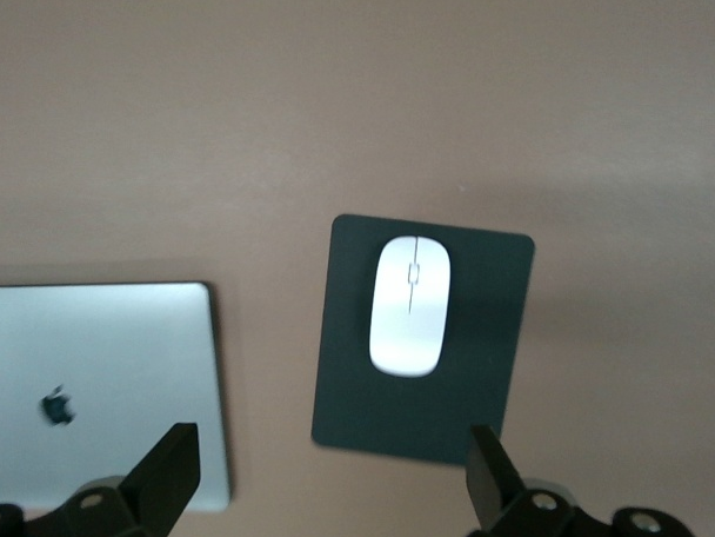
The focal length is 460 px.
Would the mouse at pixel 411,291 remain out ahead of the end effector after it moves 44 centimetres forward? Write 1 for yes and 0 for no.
0
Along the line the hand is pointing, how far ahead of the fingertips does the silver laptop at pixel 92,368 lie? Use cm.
23.2 centimetres.
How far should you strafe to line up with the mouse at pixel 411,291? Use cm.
Right 4.9 centimetres.
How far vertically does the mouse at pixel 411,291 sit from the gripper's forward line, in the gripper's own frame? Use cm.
Up 3.3 centimetres.
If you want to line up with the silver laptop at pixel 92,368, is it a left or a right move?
Left.
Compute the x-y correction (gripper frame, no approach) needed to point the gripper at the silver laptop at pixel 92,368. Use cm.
Left 22.7 centimetres, down 3.9 centimetres.
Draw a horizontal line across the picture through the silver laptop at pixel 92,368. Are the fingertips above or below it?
Below.
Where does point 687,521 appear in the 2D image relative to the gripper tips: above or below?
Below.
